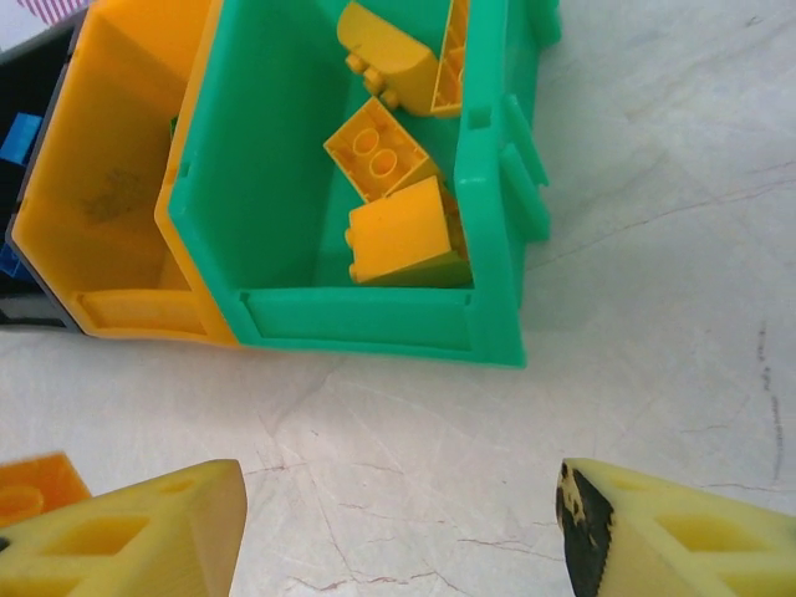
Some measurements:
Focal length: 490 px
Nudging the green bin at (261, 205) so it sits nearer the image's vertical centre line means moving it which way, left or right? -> right
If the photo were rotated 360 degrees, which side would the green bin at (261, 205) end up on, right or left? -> left
